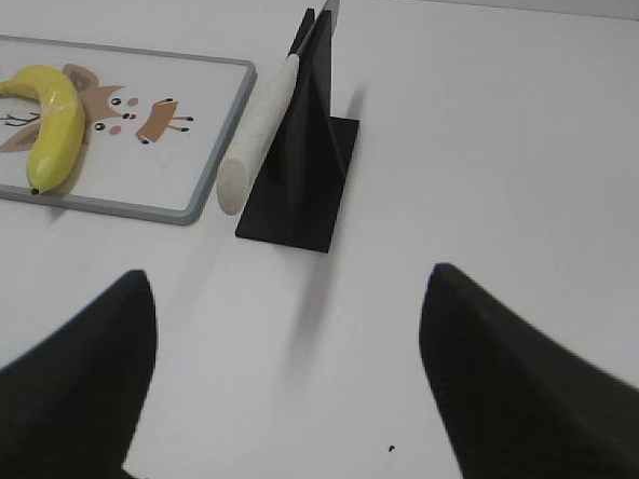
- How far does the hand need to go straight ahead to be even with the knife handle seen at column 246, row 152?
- 6.7 inches.
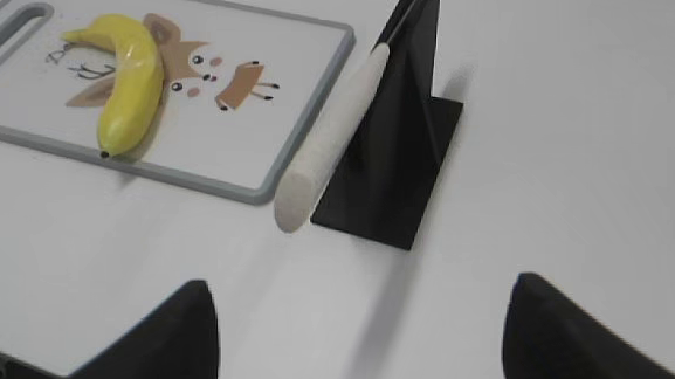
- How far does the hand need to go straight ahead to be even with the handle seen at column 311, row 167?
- 6.1 inches.
